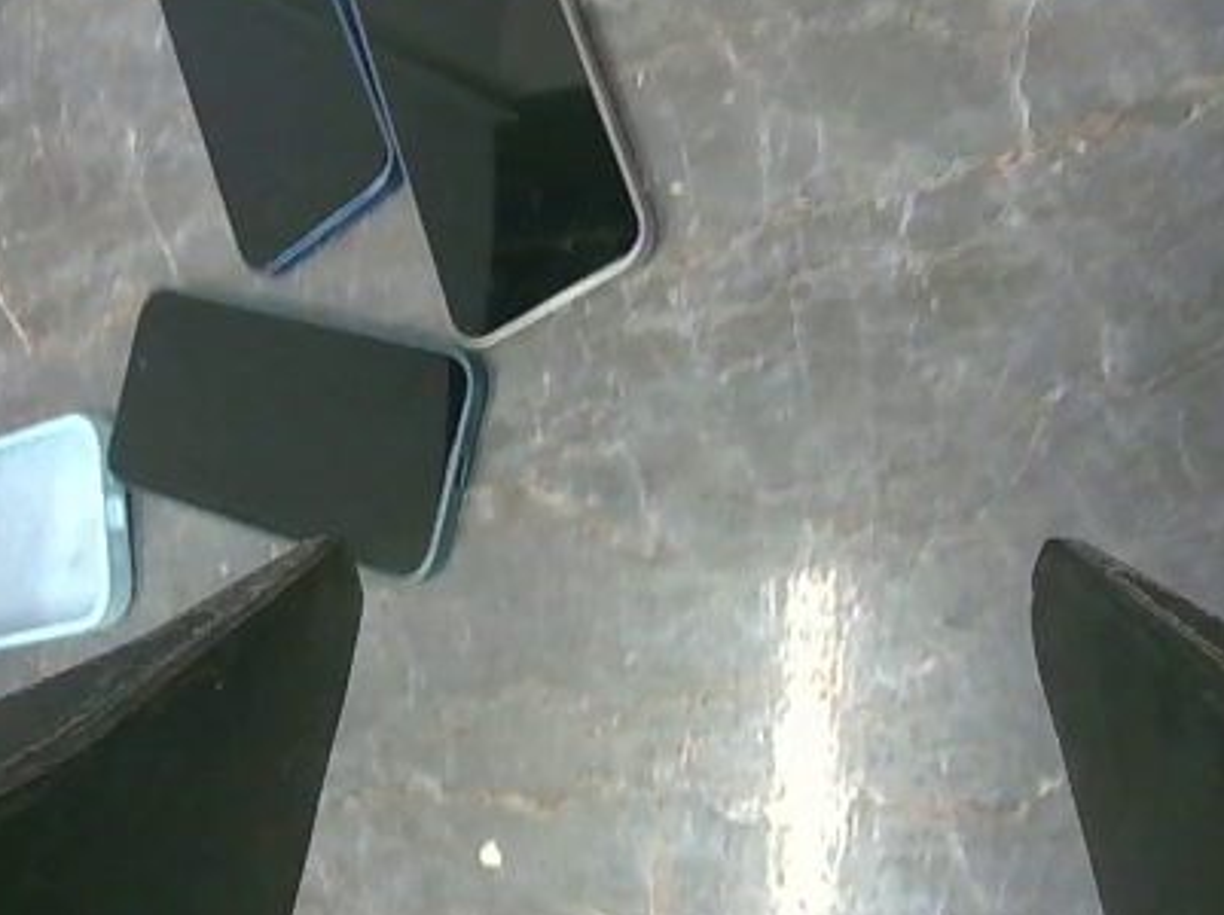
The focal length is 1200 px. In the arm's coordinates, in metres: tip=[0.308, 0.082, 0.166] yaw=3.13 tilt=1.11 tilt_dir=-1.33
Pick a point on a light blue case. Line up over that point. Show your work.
Light blue case: pixel (19, 556)
Going straight down, the gripper lands at: (986, 592)
Error right in the picture ~ -0.355 m
Error up in the picture ~ 0.018 m
Picture right, in the arm's axes = (cos(yaw), sin(yaw)) = (cos(3.13), sin(3.13)) = (-1.000, 0.012)
Picture up, in the arm's axes = (-sin(yaw), cos(yaw)) = (-0.012, -1.000)
Move = error right * picture right + error up * picture up = -0.355 * (-1.000, 0.012) + 0.018 * (-0.012, -1.000) = (0.355, -0.022) m
Target = tip + move = (0.308, 0.082) + (0.355, -0.022) = (0.663, 0.060) m
Distance to move = sqrt(0.355**2 + (-0.022)**2) = 0.356 m
Lined up before the move (within 0.02 m)? 0.356 >= 0.02, so no
